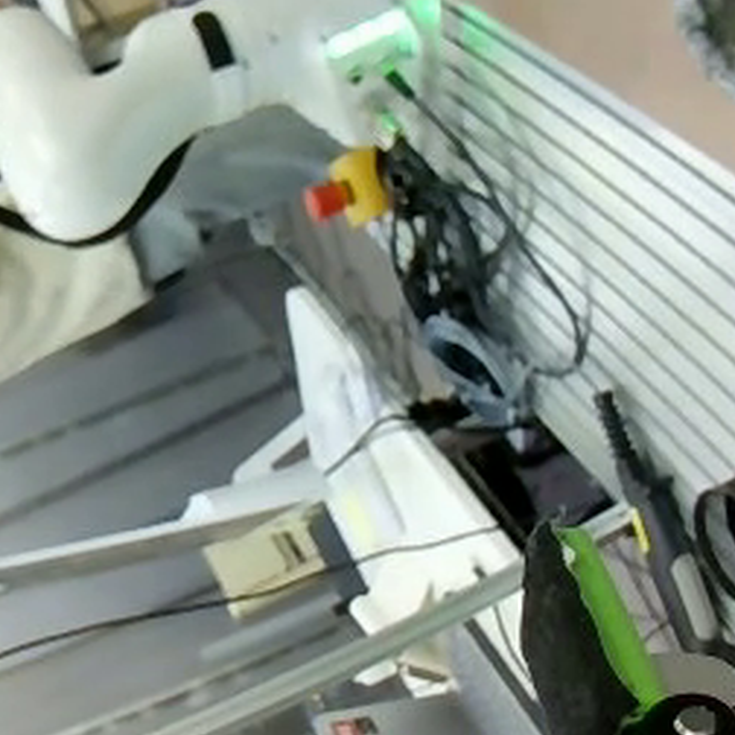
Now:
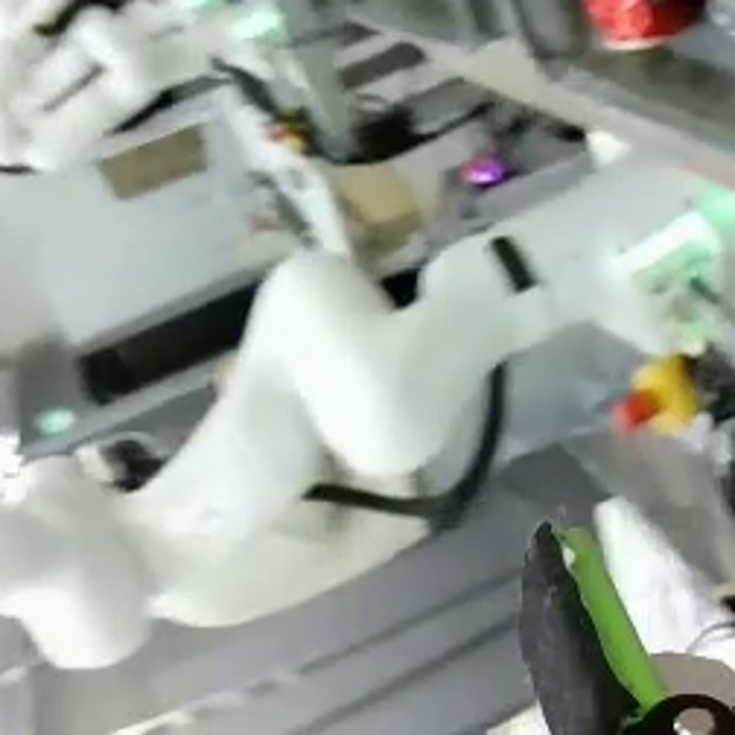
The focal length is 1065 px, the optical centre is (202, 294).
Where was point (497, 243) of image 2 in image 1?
[199, 18]
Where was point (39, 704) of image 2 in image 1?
out of view
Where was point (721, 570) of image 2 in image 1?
[404, 366]
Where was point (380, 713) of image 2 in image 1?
[79, 499]
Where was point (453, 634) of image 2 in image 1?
[154, 426]
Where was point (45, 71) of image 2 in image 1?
out of view
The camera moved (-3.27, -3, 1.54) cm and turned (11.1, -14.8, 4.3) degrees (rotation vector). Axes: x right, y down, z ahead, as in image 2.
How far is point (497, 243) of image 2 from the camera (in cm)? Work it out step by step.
Same point in image 1: (199, 18)
Lens distortion: too large to triangulate
Depth ≈ 90.8 cm
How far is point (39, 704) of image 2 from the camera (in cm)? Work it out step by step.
Same point in image 1: out of view, so can't triangulate
Depth ≈ 383.1 cm
